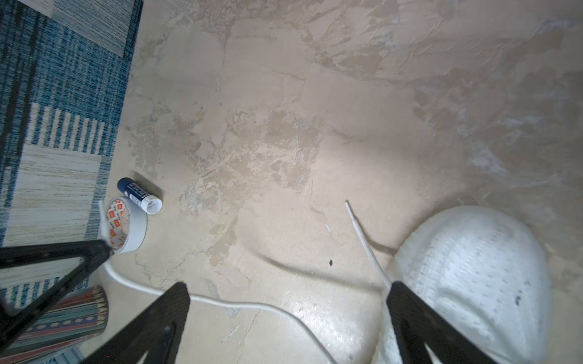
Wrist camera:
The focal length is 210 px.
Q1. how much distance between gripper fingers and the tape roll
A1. approx. 381 mm

